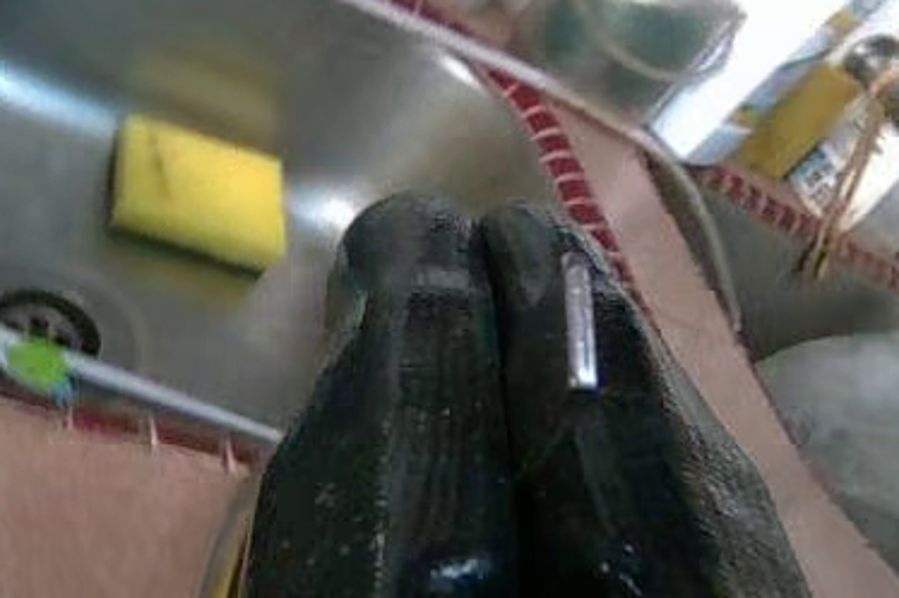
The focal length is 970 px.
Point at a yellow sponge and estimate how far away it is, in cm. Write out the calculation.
Position in the image: (195, 193)
Edges: (116, 167), (283, 220)
Span in pixels = √((283 − 116)² + (220 − 167)²) = 175 px
Real span ≈ 9.7 cm
Distance from the camera = focal length × real span / span in pixels = 970 × 9.7 / 175 = 53.8 cm
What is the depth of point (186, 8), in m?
0.51
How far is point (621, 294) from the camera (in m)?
0.08
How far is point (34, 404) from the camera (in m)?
0.21
